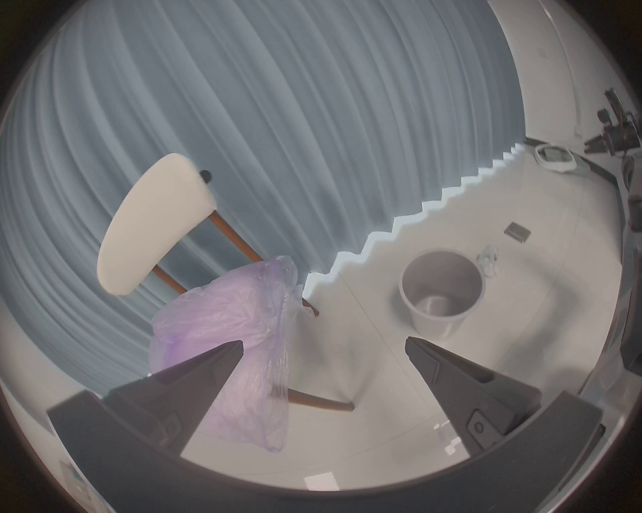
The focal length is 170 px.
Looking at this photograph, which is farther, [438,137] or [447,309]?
[438,137]

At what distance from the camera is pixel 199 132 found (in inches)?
17.12

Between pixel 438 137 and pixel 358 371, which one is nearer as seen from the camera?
pixel 358 371

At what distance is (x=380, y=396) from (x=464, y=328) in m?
0.366

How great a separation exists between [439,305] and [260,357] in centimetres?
57.8

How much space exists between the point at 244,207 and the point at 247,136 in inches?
10.23

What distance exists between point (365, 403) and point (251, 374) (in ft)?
1.463

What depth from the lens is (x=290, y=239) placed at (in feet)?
2.392

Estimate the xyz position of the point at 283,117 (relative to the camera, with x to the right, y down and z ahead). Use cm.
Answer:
(-12.7, -47.2, 48.3)

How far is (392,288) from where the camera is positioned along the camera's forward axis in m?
0.721

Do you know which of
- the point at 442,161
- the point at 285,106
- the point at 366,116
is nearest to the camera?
the point at 285,106

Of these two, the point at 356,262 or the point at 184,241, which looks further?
the point at 356,262

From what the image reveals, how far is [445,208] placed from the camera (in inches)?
35.67

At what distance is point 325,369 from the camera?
1.938ft

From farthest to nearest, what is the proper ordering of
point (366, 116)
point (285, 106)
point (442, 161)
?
1. point (442, 161)
2. point (366, 116)
3. point (285, 106)

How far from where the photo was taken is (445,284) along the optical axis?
47.7cm

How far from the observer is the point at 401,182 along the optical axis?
2.548 ft

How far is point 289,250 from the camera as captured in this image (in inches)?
31.07

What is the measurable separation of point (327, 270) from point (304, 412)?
2.069 feet

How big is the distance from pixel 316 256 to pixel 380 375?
547mm

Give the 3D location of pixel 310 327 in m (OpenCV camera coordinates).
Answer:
(-0.051, 0.329, 0.765)

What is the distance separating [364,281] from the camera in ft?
2.681

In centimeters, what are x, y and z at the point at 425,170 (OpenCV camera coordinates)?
(55.0, -45.5, 76.9)
